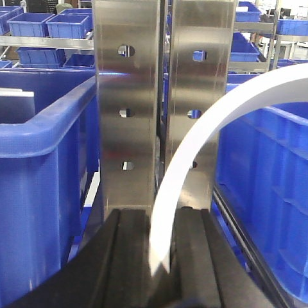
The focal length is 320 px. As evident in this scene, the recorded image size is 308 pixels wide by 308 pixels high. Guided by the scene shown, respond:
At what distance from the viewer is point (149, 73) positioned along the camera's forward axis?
245 millimetres

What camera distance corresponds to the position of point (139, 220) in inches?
4.10

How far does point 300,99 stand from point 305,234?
0.189 meters

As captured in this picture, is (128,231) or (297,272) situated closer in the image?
(128,231)

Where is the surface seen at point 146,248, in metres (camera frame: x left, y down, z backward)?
(0.002, 0.027, -0.093)

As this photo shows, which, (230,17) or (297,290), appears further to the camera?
(297,290)

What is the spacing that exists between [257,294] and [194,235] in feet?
0.084

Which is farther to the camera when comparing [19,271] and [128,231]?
[19,271]

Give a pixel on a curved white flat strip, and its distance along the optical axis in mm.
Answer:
(214, 119), 117 mm

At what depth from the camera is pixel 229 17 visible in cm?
23.6

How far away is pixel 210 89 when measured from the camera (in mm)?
263

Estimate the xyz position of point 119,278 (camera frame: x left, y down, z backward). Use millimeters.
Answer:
(9, 31, -81)

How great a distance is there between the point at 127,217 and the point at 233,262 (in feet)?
0.123

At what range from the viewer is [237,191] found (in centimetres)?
47.9

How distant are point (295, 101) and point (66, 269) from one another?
4.57 inches

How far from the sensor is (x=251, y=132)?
0.387 metres

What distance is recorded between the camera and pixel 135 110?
0.256 metres

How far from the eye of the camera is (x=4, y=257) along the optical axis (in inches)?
8.82
